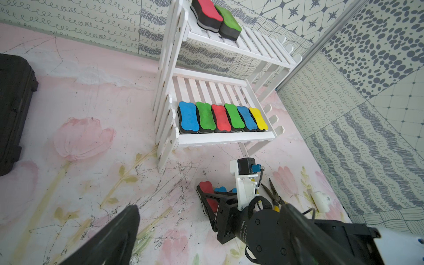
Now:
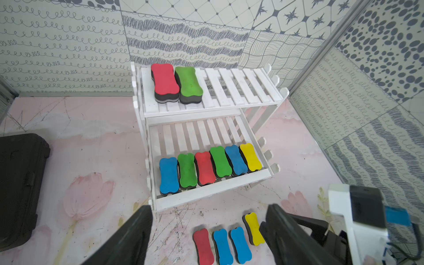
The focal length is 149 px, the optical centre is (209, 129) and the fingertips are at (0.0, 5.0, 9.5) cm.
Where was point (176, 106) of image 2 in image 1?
[216, 36]
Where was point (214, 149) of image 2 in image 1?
[228, 105]
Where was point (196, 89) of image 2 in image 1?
[236, 25]
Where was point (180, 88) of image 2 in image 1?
[223, 19]
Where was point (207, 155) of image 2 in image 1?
[222, 108]
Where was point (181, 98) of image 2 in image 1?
[222, 29]
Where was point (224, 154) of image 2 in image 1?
[236, 111]
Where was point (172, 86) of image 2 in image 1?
[216, 14]
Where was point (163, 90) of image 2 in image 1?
[209, 14]
